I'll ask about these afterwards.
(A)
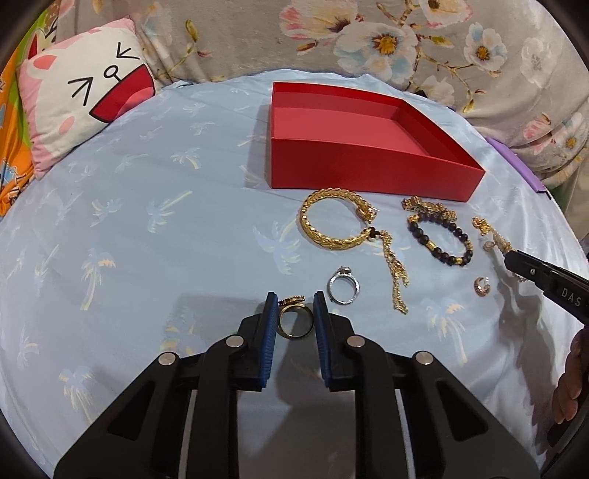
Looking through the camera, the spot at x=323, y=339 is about three inches away.
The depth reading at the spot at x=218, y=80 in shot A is nineteen inches.
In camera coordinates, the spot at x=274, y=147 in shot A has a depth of six inches.
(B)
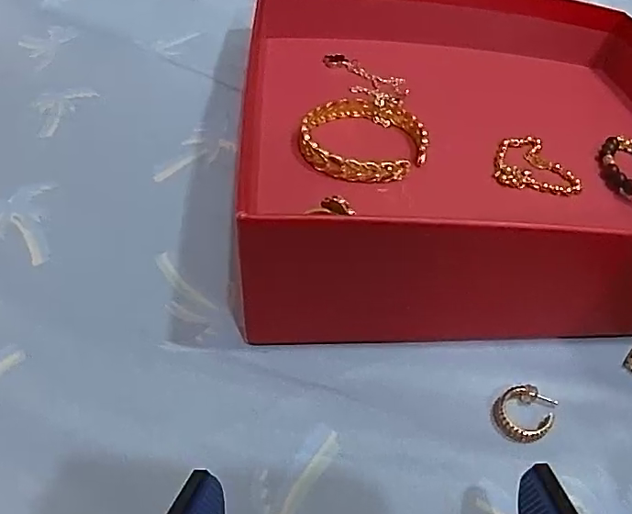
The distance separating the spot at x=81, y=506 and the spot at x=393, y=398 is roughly four inches.
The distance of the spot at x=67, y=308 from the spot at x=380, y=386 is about four inches.
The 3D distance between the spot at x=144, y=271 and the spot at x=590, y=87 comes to twelve inches.
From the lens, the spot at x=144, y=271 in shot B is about seven inches away.
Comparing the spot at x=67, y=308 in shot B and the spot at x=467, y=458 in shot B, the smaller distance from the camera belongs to the spot at x=467, y=458 in shot B.
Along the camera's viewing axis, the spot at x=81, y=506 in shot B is five inches out.
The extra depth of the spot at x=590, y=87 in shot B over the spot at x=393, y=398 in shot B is seven inches.
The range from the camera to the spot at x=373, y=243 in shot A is six inches.
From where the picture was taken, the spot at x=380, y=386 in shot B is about six inches away.
